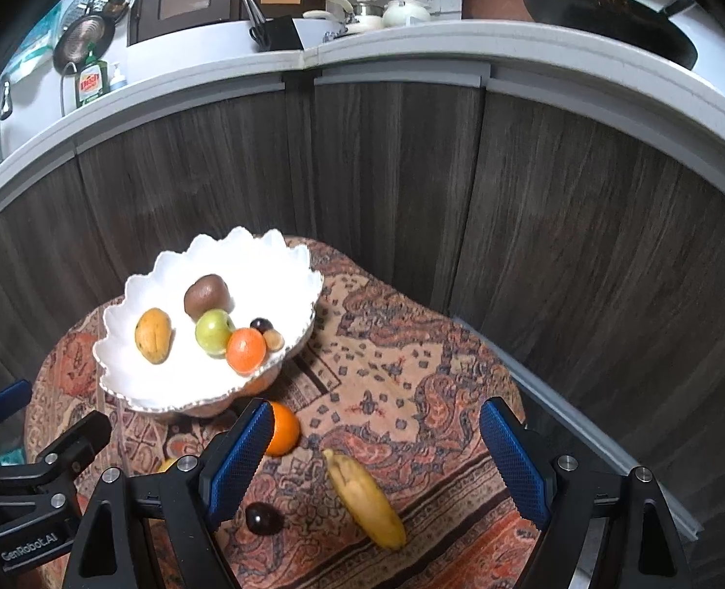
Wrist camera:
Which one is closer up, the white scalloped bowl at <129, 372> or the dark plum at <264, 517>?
the dark plum
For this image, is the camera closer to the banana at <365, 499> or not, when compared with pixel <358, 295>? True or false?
true
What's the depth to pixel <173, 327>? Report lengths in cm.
33.7 centimetres
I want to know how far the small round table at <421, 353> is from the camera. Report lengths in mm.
314 millimetres
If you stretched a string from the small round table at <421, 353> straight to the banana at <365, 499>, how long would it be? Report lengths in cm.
17.0 centimetres
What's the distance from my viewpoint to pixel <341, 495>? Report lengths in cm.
18.6 centimetres
